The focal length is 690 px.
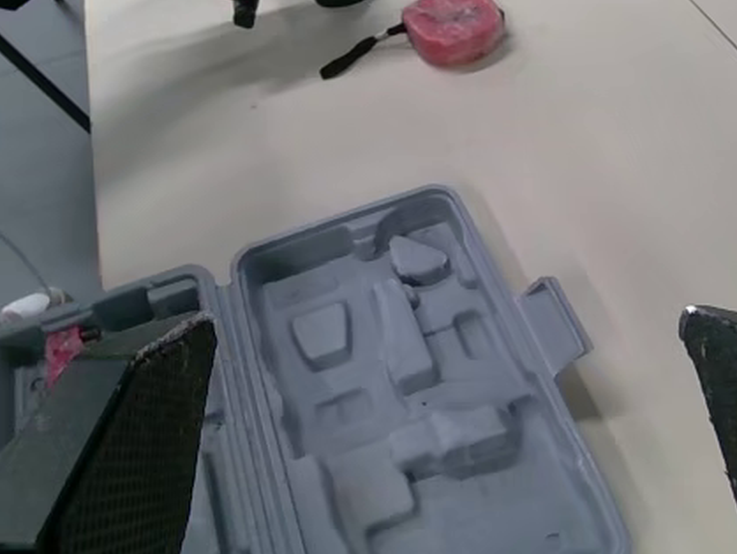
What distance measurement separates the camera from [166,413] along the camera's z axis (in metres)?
0.08

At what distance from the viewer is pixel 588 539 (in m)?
0.26

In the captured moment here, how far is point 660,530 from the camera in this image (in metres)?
0.26

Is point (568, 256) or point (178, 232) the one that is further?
point (178, 232)

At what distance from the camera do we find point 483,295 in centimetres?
32.5

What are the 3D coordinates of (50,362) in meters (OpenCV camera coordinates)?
(-0.155, 0.042, 0.339)

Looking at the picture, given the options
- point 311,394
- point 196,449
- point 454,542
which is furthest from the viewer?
point 311,394

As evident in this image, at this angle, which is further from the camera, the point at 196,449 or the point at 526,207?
the point at 526,207

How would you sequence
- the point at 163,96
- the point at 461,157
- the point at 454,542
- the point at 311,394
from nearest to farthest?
1. the point at 454,542
2. the point at 311,394
3. the point at 461,157
4. the point at 163,96

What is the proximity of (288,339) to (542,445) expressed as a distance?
12.9 cm

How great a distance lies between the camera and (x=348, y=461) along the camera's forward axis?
0.964 ft

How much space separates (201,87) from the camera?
461mm

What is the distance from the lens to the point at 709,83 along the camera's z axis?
1.279 feet

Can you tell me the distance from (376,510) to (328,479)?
0.94 inches

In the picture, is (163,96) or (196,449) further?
(163,96)

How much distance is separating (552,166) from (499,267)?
0.240ft

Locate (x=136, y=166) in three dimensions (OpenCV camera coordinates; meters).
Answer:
(-0.143, -0.069, 0.429)

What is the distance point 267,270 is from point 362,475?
0.12 meters

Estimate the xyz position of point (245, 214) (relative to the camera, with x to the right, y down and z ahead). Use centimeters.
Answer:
(-6.9, -3.6, 39.1)

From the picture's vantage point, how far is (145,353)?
0.08 metres

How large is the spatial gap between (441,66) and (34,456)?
0.41 metres

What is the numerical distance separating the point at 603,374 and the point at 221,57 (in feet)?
1.09

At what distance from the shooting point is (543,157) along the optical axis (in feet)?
1.24
